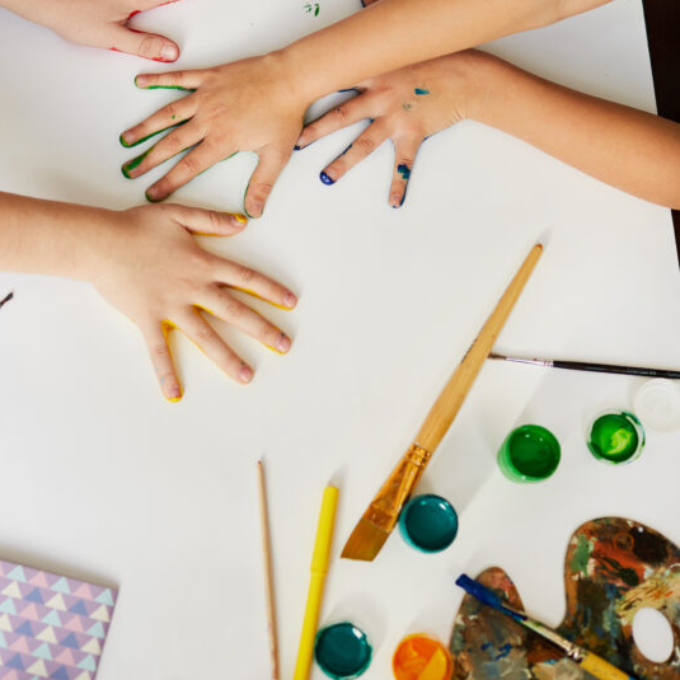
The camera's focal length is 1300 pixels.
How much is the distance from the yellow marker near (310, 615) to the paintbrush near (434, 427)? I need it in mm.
141 mm
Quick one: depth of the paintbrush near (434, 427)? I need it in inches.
32.9 in
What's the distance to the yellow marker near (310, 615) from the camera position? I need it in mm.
799 mm
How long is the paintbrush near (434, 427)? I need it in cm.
23.3 cm
